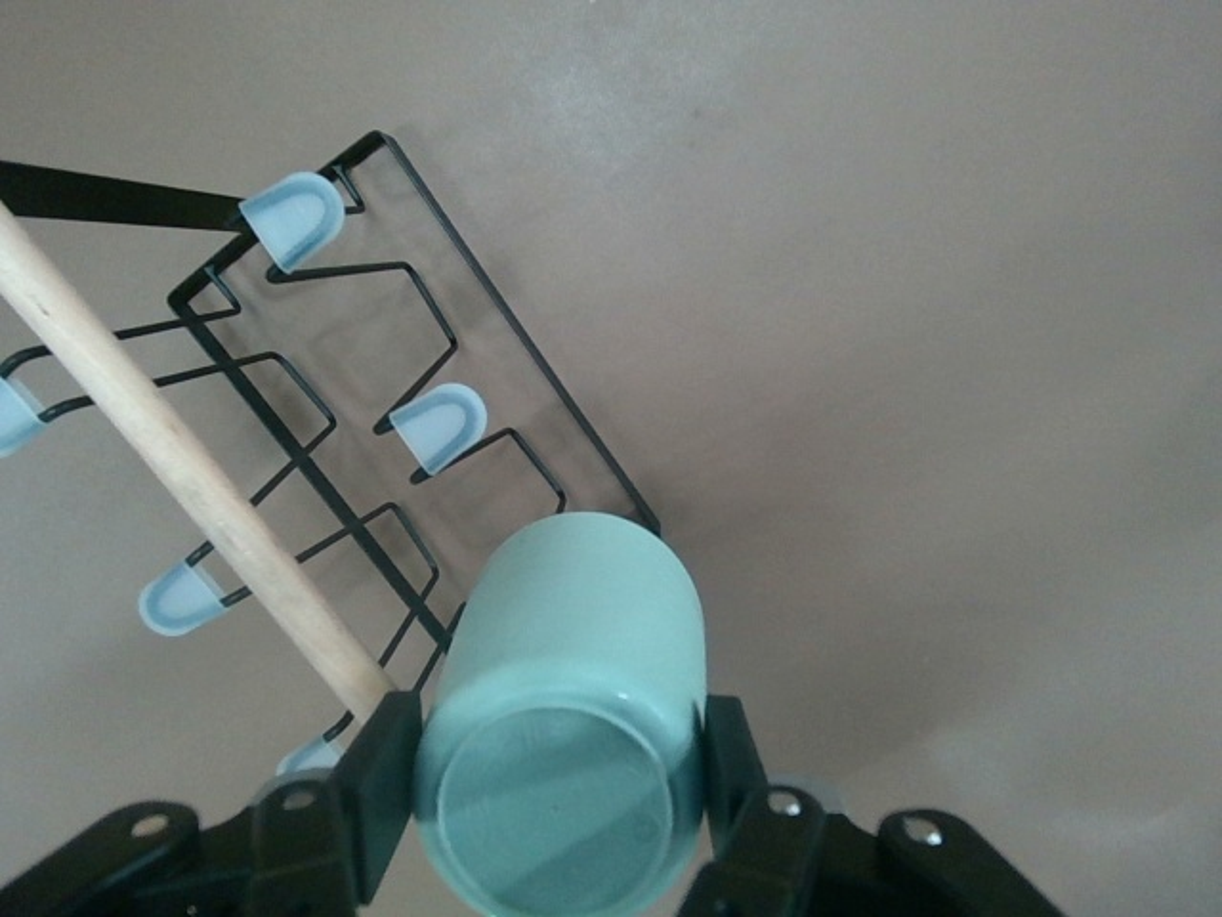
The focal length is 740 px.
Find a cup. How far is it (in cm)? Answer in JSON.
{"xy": [564, 726], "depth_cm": 12.9}
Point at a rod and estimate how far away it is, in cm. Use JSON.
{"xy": [182, 459], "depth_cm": 17.0}
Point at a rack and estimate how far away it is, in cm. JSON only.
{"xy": [497, 383], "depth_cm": 35.6}
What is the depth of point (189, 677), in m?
0.412
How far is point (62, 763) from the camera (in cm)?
43.2
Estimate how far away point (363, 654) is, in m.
0.185
